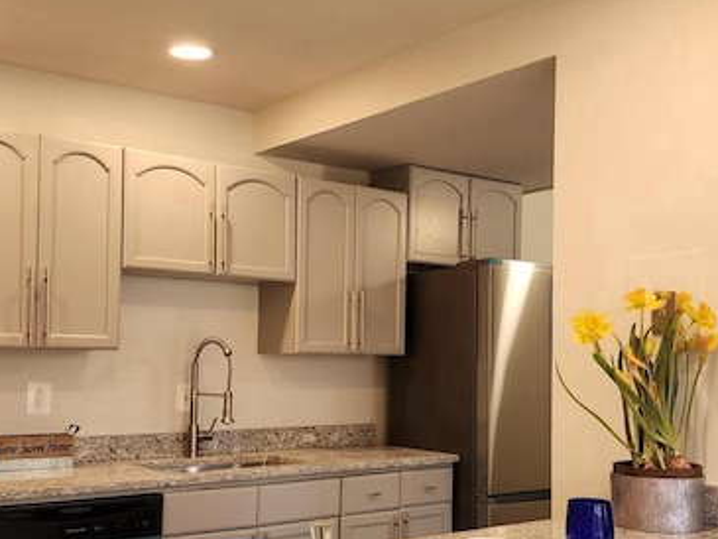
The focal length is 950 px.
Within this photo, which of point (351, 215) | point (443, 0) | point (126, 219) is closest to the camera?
point (443, 0)

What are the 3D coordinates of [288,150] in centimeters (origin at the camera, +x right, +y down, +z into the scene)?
(-32, -53, 423)

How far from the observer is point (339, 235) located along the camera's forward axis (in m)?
4.16

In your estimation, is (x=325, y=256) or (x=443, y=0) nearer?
(x=443, y=0)

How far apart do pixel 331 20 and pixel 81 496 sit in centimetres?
175

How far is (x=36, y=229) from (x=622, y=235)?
78.4 inches

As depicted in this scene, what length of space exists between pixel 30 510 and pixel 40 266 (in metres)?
0.87

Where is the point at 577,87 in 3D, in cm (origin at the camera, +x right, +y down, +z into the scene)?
(63, -53, 278)

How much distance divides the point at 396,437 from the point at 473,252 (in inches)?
37.9

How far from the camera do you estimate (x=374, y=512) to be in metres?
3.79

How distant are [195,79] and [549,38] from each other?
1.51 meters

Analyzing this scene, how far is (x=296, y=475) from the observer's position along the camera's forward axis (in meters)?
3.57

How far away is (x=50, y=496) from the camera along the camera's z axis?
2.97 meters

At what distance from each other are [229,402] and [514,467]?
1237mm

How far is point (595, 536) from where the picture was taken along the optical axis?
153 cm

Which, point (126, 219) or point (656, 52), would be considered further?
point (126, 219)

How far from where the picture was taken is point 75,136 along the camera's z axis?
378 centimetres

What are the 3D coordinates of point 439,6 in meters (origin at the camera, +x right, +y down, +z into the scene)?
(0.25, -0.82, 2.98)

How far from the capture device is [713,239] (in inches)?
95.7

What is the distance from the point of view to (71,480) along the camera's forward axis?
3.12m

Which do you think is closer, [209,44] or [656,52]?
[656,52]

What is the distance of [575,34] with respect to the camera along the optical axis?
280cm

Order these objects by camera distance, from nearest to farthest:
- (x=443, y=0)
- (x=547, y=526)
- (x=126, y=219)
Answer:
1. (x=547, y=526)
2. (x=443, y=0)
3. (x=126, y=219)
